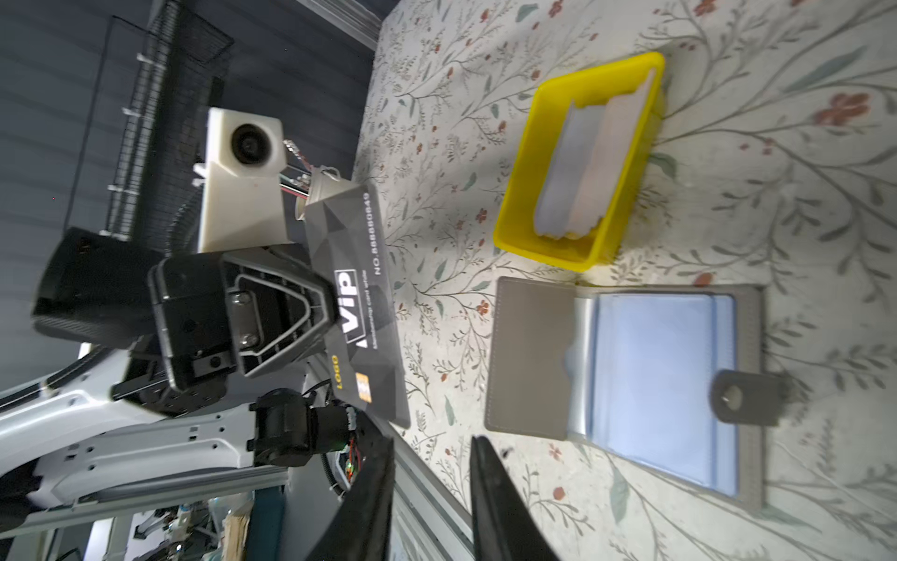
[request] pointing at the stacked cards at pixel (x=587, y=169): required horizontal and vertical move
1) left: 10.5 cm and down: 5.1 cm 2) left: 10.5 cm and up: 5.1 cm 3) right: 10.5 cm and up: 5.1 cm 4) right: 10.5 cm and down: 5.1 cm
[reply] 3) right: 10.5 cm and up: 5.1 cm
[request] pointing at the VIP card at pixel (x=359, y=300): required horizontal and vertical move
1) left: 2.8 cm and up: 2.3 cm 2) right: 2.8 cm and down: 2.3 cm 3) left: 2.8 cm and down: 2.3 cm 4) right: 2.8 cm and up: 2.3 cm
[reply] 1) left: 2.8 cm and up: 2.3 cm
[request] Left or right of the gripper: the card holder at pixel (x=529, y=359)?
1) right 2) left
[reply] 1) right
